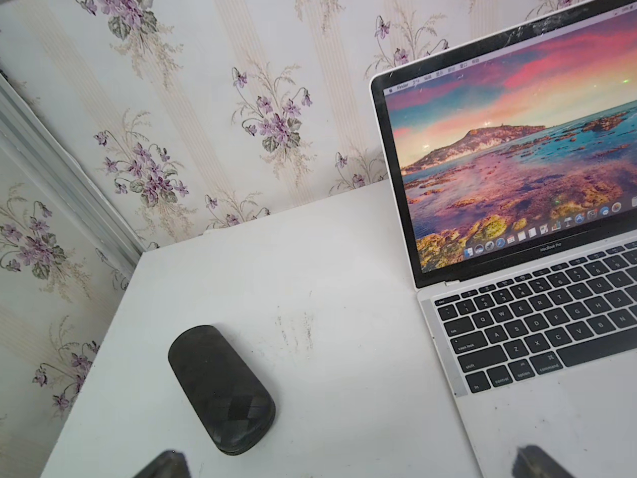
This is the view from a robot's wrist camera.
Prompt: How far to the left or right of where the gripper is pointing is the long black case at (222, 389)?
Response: 12.3 cm left

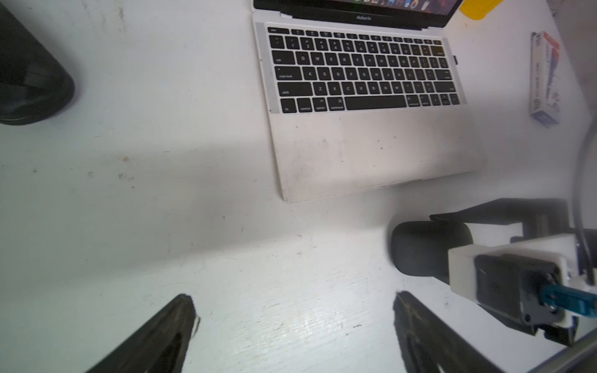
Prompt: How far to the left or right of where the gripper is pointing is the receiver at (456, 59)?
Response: 25.2 cm right

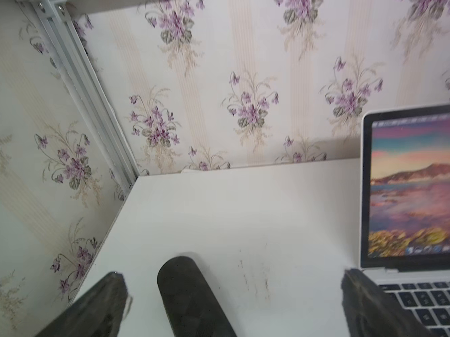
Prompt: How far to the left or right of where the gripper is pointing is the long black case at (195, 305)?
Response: 4.9 cm left

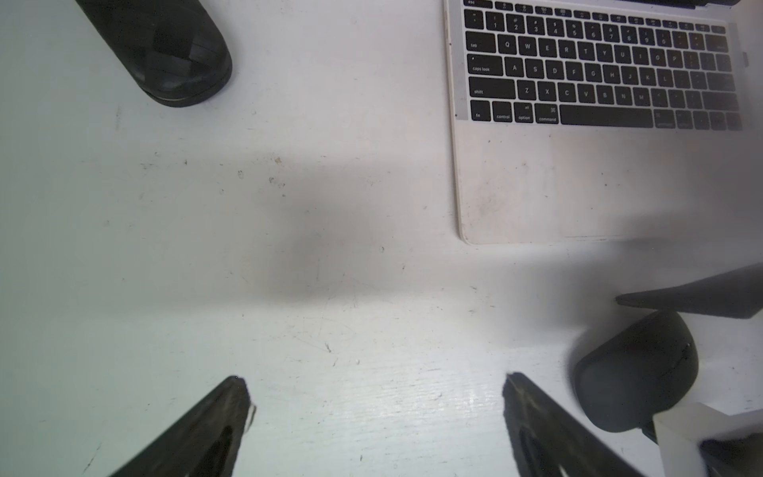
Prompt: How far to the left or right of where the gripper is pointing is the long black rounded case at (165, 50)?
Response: 12.7 cm left

